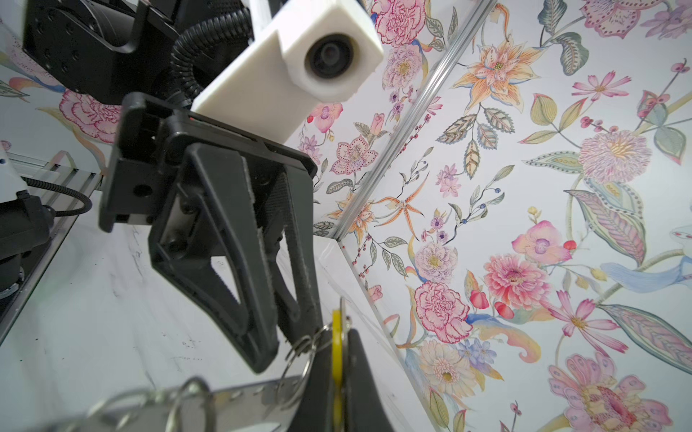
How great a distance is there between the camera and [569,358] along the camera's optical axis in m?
0.45

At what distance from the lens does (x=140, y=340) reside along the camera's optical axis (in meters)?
0.38

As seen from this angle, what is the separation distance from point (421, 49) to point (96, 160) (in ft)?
2.97

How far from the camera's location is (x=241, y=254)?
8.8 cm

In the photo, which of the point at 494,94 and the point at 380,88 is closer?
the point at 494,94

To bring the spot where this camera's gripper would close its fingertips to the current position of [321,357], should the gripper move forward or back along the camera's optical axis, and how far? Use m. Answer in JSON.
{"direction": "back", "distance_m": 0.017}

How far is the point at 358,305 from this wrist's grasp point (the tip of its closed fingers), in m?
0.68

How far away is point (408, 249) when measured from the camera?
2.488 feet

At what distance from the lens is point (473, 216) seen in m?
0.63

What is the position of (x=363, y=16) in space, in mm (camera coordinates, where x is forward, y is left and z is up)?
(86, -9, 63)

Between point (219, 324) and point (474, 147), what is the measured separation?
736 millimetres

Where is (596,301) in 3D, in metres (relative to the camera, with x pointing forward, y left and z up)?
(0.438, -0.469, -0.164)

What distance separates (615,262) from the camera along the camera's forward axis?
430 millimetres

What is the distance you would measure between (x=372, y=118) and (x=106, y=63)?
2.345 ft

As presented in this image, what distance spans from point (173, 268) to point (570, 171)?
69.0 cm

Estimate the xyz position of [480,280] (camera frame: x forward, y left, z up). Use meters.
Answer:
(0.589, -0.348, -0.175)

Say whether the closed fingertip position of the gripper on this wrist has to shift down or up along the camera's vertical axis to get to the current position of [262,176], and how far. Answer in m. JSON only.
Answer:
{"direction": "up", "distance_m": 0.064}

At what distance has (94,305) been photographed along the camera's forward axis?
0.38 meters

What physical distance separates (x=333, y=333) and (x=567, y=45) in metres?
0.80

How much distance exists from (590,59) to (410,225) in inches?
20.98

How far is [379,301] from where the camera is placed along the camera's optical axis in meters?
0.80

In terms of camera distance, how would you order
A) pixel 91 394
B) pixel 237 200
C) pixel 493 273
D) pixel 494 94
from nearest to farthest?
1. pixel 237 200
2. pixel 91 394
3. pixel 493 273
4. pixel 494 94

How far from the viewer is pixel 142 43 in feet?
0.52

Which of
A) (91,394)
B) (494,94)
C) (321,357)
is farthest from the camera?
(494,94)

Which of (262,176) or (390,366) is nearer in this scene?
(262,176)

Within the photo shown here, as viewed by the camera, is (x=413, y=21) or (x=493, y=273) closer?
(x=493, y=273)

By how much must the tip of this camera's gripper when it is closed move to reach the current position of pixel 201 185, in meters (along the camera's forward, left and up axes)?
(0.006, 0.055, 0.058)
